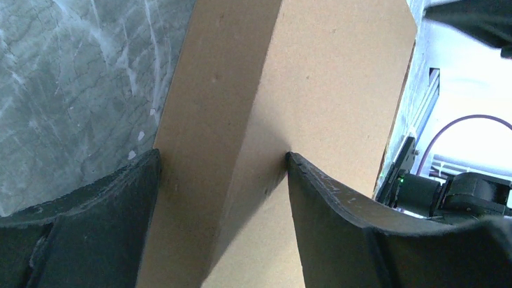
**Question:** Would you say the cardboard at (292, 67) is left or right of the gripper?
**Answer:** right

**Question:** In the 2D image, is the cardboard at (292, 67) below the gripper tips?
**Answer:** no

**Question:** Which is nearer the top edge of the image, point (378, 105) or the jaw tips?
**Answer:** point (378, 105)

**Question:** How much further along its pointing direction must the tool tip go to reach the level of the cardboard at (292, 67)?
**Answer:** ~2.1 cm

